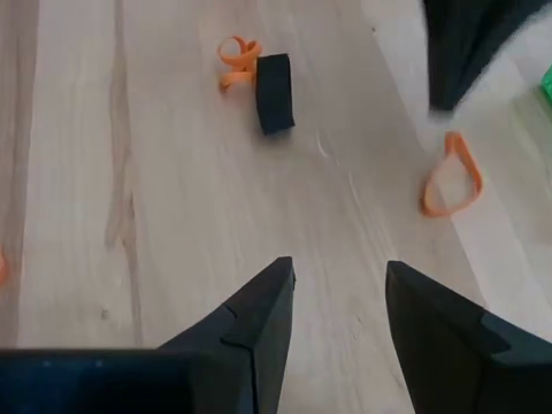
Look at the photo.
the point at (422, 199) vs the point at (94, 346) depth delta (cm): 7
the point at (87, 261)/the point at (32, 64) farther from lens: point at (32, 64)
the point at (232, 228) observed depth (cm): 20
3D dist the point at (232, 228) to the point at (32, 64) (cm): 15
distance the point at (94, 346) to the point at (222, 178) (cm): 10
